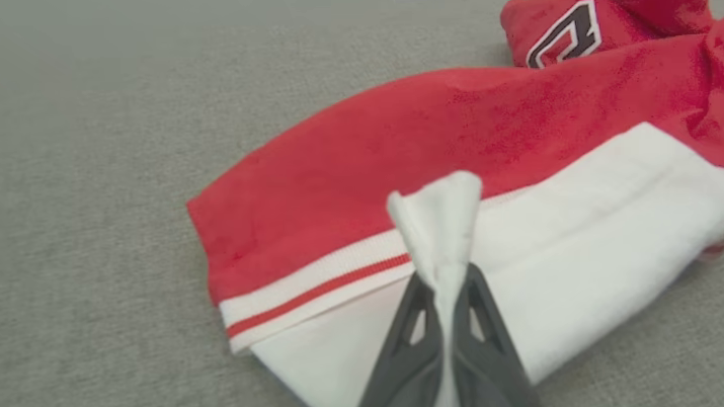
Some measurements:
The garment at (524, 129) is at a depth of 17 cm.
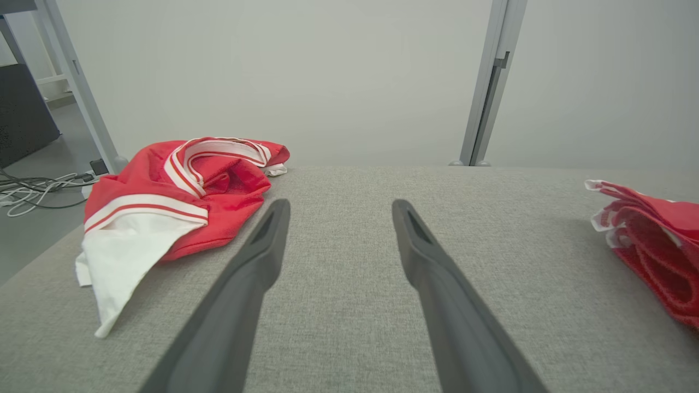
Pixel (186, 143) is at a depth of 30 cm.
